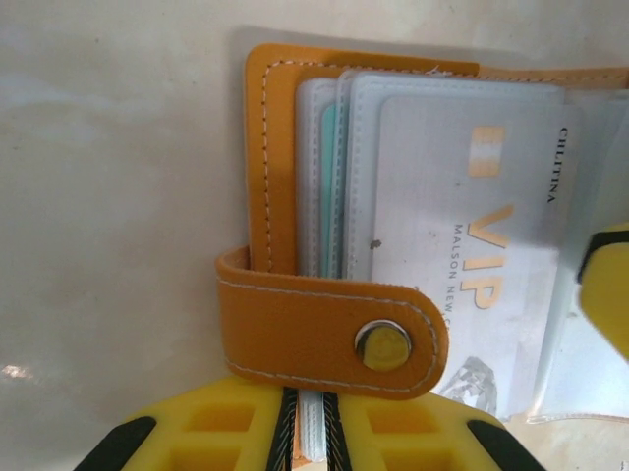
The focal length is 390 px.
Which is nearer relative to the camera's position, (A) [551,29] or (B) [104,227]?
(B) [104,227]

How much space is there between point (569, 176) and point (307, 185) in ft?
0.219

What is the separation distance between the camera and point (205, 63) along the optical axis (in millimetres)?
77

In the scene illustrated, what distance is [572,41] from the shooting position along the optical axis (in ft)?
0.356

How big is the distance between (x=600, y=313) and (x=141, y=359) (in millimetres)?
96

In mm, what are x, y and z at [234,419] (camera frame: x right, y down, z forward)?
(-14, 33, 71)

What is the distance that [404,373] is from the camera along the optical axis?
0.067m

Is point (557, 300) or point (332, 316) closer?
point (332, 316)

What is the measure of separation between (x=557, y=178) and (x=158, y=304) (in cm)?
9.9

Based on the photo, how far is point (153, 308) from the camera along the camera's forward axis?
8.4cm

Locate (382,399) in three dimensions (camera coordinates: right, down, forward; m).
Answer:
(0.014, 0.030, 0.071)

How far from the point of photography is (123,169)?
0.076m

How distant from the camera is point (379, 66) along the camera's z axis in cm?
8.7

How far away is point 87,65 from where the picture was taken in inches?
2.74

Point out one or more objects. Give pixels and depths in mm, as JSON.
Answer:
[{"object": "shiny metal snap", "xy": [383, 345], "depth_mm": 66}]

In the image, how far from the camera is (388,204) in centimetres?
8.3

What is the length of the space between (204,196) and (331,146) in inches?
1.13

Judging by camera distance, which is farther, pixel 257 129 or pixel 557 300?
pixel 557 300
